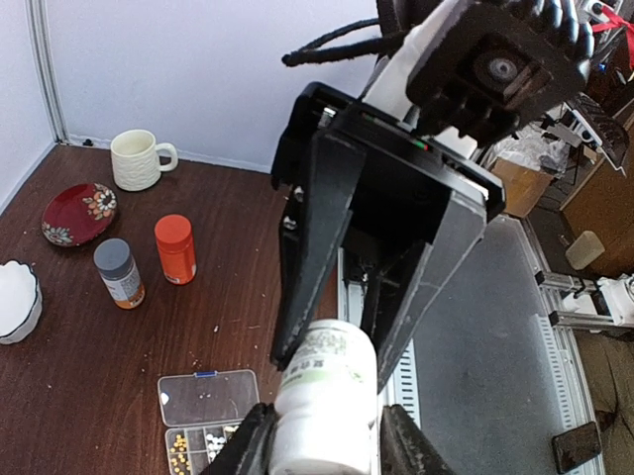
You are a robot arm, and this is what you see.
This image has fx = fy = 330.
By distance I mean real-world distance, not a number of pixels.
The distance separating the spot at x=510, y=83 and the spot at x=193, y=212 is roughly fifty-nine centimetres.
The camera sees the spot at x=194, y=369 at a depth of forty-two centimetres.
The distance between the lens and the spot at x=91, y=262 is forty-six centimetres.
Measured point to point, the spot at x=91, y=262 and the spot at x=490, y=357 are seventy-two centimetres apart.
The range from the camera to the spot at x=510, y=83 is seven centimetres.
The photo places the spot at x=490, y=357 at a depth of fifty-four centimetres.
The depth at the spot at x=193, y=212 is fifty-nine centimetres.
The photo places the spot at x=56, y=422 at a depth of thirty centimetres.
